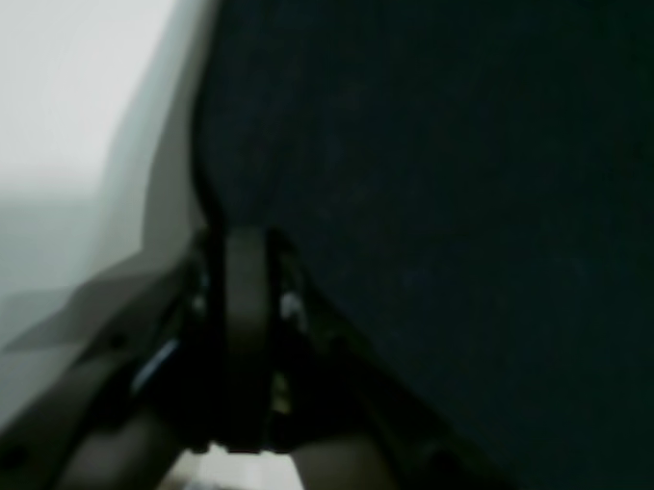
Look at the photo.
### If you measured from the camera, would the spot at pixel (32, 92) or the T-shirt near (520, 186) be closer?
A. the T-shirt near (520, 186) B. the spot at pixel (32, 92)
B

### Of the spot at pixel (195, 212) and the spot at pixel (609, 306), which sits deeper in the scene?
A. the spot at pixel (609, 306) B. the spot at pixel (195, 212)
A

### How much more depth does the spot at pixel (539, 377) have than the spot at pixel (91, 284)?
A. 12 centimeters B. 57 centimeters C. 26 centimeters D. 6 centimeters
D

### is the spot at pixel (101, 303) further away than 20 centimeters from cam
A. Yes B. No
B

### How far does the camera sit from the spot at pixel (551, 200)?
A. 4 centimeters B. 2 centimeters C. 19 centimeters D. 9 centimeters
C

